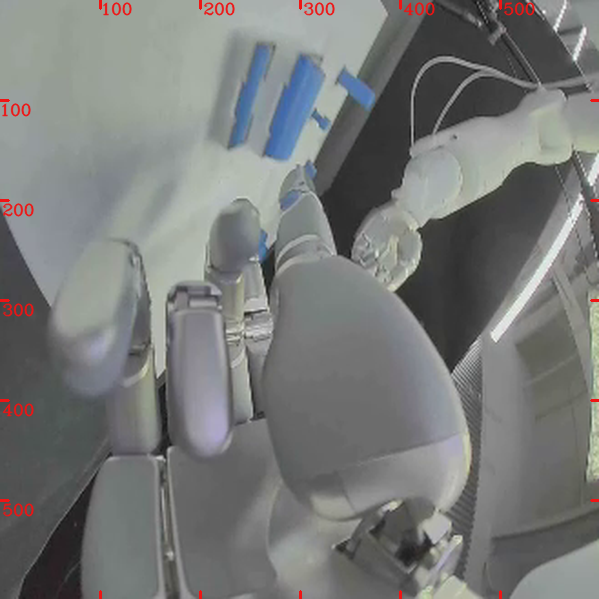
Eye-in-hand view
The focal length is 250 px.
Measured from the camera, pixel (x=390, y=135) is 70.8 centimetres away.
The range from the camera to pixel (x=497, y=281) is 104.7 centimetres.
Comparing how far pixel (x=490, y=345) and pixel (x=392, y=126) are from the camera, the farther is pixel (x=490, y=345).
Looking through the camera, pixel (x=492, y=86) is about 46.8 centimetres away.
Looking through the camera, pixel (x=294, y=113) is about 14.3 centimetres away.
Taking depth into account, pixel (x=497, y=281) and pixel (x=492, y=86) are 86.0 centimetres apart.
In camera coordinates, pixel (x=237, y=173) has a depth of 18.6 centimetres.
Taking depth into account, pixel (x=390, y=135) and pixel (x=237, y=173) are 72.2 centimetres apart.
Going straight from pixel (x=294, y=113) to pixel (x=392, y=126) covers 71.7 centimetres.
